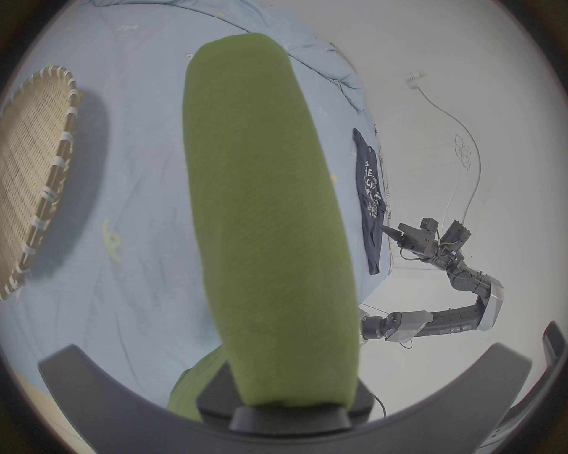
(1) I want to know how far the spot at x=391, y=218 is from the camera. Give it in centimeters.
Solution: 87.2 cm
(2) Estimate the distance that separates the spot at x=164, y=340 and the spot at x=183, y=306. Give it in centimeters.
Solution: 6.0 cm
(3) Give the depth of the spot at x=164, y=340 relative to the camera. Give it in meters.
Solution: 0.143 m
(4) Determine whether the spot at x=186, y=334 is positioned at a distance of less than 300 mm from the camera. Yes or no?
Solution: yes
